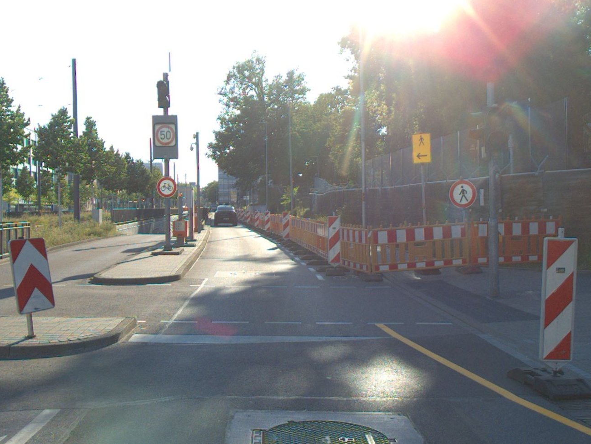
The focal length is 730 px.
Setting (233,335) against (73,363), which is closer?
(73,363)

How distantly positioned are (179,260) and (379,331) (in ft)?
35.5

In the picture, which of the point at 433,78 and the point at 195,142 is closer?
the point at 433,78

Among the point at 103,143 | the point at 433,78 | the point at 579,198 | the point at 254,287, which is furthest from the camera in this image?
the point at 103,143

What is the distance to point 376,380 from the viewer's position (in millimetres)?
6606

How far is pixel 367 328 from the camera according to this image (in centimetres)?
964

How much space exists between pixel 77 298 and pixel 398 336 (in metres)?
5.82

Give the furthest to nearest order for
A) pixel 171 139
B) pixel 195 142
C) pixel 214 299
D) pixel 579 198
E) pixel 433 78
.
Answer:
pixel 195 142 > pixel 433 78 > pixel 171 139 > pixel 579 198 > pixel 214 299

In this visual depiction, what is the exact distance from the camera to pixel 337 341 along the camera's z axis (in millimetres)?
8678

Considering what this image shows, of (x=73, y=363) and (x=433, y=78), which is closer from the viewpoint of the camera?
(x=73, y=363)

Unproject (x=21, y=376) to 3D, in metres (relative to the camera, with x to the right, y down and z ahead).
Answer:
(-2.49, 1.34, 6.61)

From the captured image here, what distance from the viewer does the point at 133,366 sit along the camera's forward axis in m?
7.08

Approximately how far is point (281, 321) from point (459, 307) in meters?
3.06

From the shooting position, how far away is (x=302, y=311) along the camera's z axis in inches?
437

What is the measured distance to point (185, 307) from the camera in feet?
37.2

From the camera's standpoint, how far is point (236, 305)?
1172 cm

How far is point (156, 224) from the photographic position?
7582cm

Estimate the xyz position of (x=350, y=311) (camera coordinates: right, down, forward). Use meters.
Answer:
(0.82, 1.29, 11.16)

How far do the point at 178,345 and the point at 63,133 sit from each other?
3046 cm

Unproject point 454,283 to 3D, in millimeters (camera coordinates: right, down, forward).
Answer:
(3138, 1144, 14607)

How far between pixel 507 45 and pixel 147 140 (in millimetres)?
20125

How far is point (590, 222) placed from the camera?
54.9 ft

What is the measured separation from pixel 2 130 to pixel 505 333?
21.6 meters
